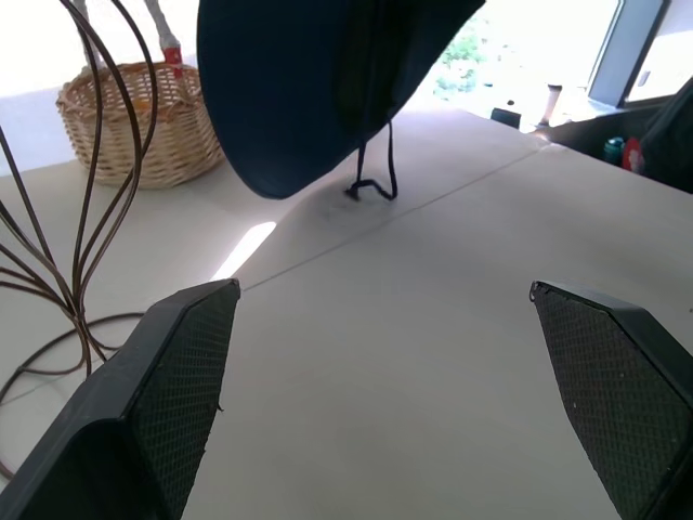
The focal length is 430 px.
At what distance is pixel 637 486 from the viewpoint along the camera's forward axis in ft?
0.210

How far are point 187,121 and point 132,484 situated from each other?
54.0 cm

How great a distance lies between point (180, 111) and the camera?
529 millimetres

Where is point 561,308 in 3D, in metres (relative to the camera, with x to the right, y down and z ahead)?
(0.046, 0.010, 0.090)

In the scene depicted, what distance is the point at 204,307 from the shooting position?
81 mm

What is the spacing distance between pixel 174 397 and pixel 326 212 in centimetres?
46.9

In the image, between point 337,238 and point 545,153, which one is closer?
point 337,238

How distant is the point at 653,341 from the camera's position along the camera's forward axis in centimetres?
6.9

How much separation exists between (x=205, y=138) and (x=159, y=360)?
54.6 centimetres

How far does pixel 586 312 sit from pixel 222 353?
73 millimetres

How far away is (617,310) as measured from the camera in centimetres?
7.6

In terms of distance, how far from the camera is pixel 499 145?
73.9 cm

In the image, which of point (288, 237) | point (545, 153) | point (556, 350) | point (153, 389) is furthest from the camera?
point (545, 153)

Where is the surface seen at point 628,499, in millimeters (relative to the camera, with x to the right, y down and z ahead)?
(44, 37, 66)

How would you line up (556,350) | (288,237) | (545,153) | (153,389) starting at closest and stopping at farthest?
(153,389)
(556,350)
(288,237)
(545,153)

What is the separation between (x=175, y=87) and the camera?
0.604m

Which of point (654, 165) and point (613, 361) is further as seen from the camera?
point (654, 165)

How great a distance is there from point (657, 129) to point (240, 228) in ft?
2.629

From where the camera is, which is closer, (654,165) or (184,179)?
(184,179)

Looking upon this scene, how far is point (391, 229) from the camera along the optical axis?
50.8 cm

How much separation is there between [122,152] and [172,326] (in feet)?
1.722

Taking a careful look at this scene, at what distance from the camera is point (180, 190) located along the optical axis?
0.558 metres

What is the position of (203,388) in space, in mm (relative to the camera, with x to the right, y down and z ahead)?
(-26, 23, 78)
